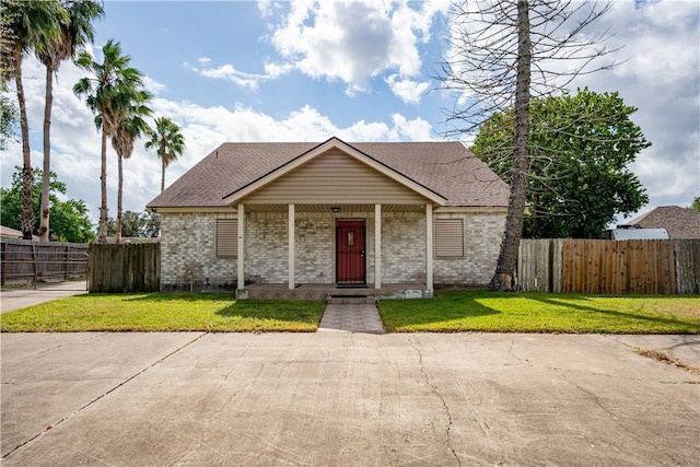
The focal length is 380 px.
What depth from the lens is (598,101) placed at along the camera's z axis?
75.2 feet

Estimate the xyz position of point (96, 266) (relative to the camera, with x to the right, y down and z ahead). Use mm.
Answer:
(-9578, 1241, 14562)

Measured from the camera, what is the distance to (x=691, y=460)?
299cm

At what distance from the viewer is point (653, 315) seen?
866 cm

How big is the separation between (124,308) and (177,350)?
4.88 metres

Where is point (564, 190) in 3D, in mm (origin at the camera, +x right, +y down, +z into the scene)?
(12378, -2457, 22172)

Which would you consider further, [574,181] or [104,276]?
[574,181]

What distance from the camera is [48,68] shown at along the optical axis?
2112cm

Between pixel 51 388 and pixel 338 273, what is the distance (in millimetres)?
10273

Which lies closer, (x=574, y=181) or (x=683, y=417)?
(x=683, y=417)

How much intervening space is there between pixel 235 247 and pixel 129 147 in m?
16.9

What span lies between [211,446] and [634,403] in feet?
14.0

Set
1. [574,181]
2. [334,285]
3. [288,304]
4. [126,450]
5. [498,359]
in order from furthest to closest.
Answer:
[574,181] → [334,285] → [288,304] → [498,359] → [126,450]

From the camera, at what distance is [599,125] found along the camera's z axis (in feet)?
71.3

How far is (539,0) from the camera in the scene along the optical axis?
11.8m

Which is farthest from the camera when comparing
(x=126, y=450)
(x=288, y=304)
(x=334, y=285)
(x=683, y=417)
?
(x=334, y=285)

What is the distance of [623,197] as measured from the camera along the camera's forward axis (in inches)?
878

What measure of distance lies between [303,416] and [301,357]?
2061mm

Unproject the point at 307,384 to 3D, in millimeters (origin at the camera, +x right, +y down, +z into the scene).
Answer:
(-511, 1830, 4668)

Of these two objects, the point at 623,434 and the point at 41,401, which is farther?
the point at 41,401

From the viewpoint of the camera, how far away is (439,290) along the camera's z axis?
14242 mm

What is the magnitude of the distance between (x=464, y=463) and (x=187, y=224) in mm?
13600

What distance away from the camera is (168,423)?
362cm
